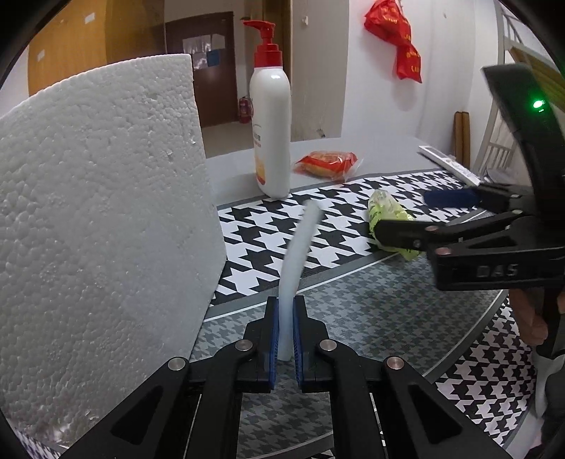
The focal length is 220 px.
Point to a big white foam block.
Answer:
[94, 219]

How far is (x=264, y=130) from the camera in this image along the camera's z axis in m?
0.197

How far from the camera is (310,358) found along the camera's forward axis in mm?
69

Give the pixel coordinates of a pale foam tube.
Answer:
(299, 247)

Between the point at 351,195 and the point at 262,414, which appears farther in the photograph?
the point at 351,195

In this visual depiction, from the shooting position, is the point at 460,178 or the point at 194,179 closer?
the point at 194,179

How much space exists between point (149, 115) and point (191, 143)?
3.7 cm

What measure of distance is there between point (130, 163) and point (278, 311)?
10.2 cm

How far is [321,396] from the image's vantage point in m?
0.102

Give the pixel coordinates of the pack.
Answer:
(386, 212)

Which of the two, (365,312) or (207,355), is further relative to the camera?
(365,312)

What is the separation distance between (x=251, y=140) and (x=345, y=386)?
2768 millimetres

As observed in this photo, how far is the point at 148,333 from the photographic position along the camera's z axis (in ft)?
0.264

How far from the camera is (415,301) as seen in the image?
0.147 m

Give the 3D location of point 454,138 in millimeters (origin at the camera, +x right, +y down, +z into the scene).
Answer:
(1743, -975, 1564)

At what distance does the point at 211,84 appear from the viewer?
2774mm

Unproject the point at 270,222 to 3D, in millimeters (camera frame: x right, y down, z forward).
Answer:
(-12, -8, 221)

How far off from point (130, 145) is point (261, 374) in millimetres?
95

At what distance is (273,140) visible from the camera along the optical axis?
0.203m

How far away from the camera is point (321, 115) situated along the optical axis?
138.5 centimetres
